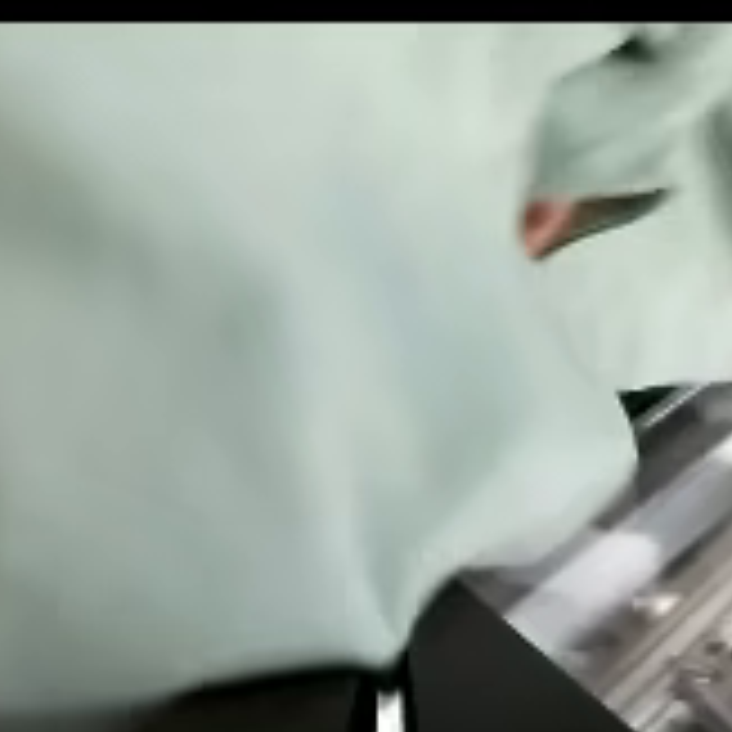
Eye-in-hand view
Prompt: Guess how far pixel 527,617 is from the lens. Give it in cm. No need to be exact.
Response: Its depth is about 39 centimeters.

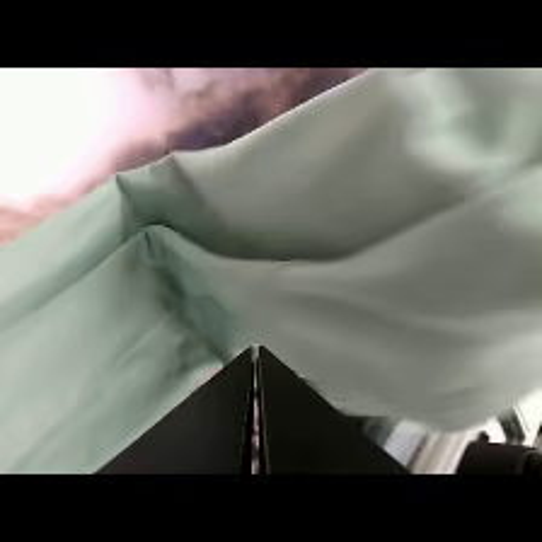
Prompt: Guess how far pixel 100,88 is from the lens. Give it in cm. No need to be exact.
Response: Its depth is about 40 centimeters.

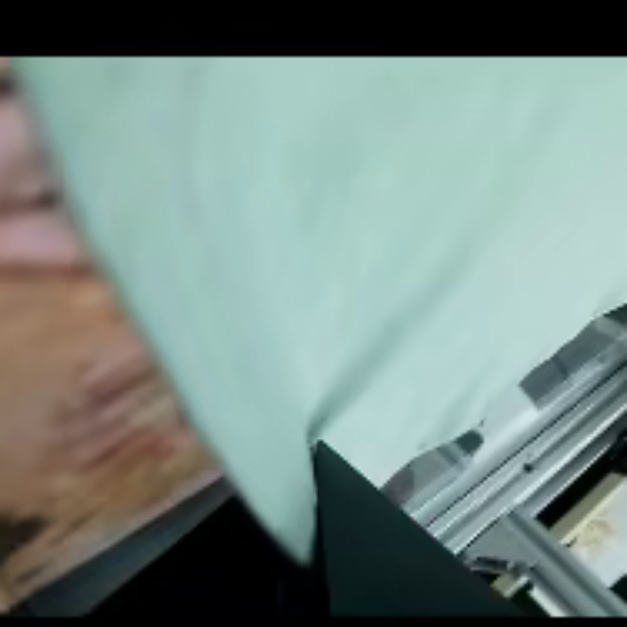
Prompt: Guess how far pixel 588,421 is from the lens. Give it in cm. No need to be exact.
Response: Its depth is about 49 centimeters.

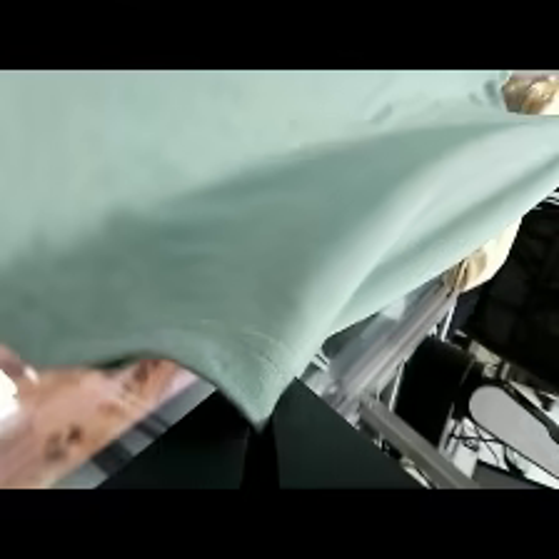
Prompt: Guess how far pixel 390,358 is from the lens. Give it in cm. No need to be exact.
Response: Its depth is about 74 centimeters.

